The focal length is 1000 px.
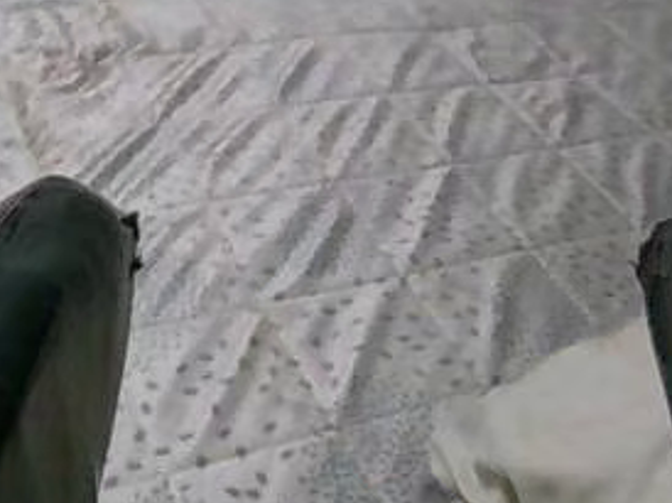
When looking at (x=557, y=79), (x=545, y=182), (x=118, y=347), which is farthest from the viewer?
(x=557, y=79)

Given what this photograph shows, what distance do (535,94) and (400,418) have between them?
1.229ft

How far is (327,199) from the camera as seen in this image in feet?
2.266

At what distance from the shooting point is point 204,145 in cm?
71.7

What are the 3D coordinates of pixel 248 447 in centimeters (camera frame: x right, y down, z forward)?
(-4.6, 10.3, 53.0)

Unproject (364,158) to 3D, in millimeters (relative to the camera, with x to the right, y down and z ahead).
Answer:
(20, -68, 733)

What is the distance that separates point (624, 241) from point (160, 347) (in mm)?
333

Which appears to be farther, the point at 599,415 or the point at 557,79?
the point at 557,79

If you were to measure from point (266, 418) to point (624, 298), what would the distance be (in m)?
0.259

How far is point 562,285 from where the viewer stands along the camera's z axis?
2.167ft

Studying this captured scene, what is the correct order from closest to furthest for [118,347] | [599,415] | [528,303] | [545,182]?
[118,347] → [599,415] → [528,303] → [545,182]

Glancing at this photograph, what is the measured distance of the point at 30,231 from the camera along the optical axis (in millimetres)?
82

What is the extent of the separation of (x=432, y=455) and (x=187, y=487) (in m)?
0.127

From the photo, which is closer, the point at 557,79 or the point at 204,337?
the point at 204,337

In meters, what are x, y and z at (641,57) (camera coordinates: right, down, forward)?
(0.275, -0.175, 0.902)

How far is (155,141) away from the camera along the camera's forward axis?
2.344ft

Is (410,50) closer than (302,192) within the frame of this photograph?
No

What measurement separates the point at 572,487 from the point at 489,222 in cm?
28.4

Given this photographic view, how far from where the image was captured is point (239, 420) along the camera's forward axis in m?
0.541

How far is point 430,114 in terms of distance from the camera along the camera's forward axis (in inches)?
30.98

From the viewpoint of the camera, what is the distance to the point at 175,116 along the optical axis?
2.422 ft

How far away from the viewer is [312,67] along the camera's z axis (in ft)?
2.677

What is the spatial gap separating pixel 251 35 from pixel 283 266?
0.283 metres
